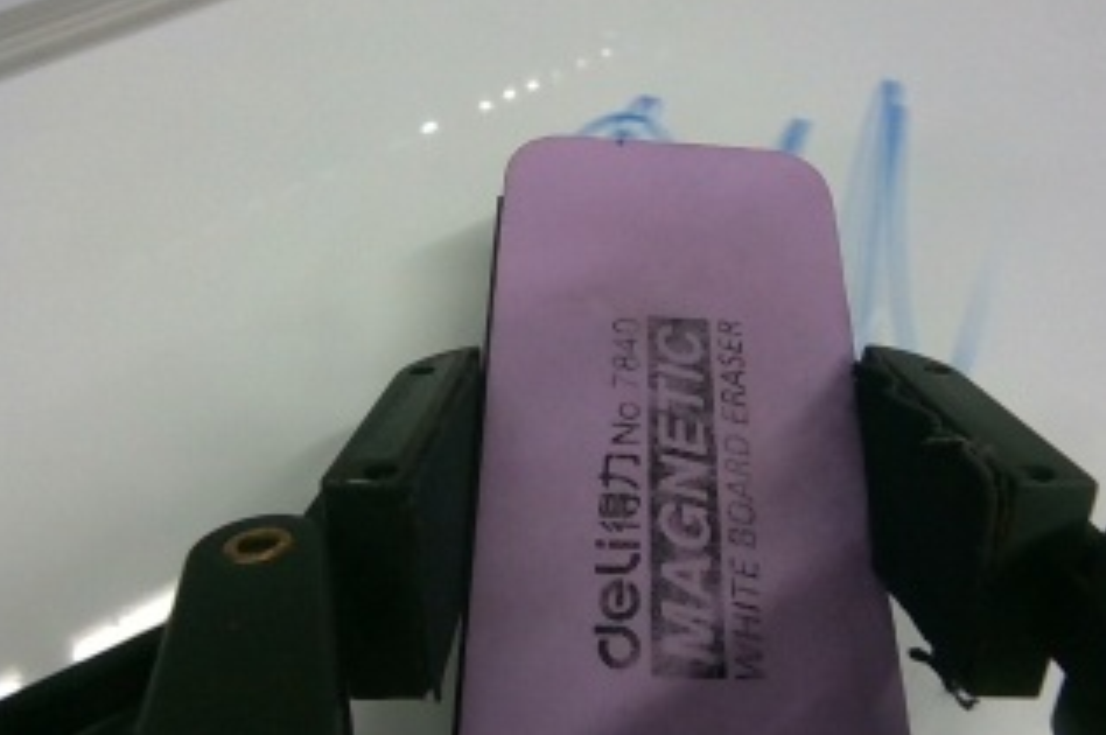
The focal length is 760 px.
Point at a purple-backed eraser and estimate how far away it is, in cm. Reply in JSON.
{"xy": [684, 673], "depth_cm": 7.6}
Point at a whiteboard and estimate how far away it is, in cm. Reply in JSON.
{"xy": [173, 229], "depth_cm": 13.8}
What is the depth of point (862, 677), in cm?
7.7
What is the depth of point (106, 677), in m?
0.062
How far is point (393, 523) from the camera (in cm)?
6.6
